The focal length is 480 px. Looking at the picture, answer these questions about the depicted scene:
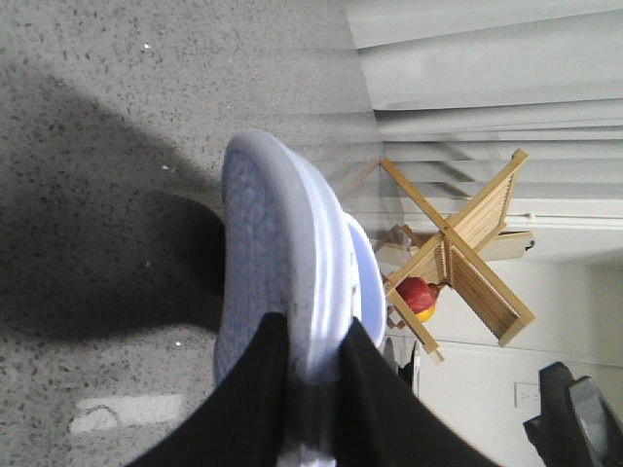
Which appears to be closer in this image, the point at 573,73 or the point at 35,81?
the point at 35,81

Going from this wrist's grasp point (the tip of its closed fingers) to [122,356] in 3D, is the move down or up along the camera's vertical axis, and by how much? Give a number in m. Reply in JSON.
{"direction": "down", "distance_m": 0.034}

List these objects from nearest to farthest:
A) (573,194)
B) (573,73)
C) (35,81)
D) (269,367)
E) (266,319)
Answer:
(269,367) < (266,319) < (35,81) < (573,73) < (573,194)

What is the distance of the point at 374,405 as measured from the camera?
76 mm

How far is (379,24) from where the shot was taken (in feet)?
2.183

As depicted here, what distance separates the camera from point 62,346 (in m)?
0.194

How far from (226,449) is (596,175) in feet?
3.839

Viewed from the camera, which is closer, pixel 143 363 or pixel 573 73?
pixel 143 363

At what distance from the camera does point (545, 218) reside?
1.291 metres

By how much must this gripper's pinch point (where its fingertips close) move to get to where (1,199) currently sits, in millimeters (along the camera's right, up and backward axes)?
(-106, 38, -50)

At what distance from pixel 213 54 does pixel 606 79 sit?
0.673 meters

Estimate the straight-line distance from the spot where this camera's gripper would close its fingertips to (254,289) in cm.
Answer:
3.2

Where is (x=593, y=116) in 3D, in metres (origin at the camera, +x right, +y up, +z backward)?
(0.483, 0.168, -0.832)

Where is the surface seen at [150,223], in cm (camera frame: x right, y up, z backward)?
(-8.2, -0.5, -24.5)

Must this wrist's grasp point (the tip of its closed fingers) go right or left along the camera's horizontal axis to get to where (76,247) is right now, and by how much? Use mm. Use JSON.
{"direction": "left", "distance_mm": 97}

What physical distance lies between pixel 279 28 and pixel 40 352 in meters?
0.317

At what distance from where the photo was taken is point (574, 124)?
858 millimetres

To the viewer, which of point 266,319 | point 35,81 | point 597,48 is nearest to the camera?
point 266,319

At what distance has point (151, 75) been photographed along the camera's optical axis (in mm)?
243

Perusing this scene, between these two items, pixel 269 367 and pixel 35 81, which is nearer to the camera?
pixel 269 367

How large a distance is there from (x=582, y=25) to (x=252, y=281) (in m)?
0.685

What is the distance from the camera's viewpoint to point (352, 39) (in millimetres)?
673

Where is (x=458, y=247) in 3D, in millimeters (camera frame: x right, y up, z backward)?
(260, -59, -852)

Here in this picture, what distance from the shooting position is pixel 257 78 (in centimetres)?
36.7

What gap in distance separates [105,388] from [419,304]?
31.56 inches

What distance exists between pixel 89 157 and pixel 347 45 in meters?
0.503

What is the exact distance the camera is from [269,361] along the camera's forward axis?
0.088 m
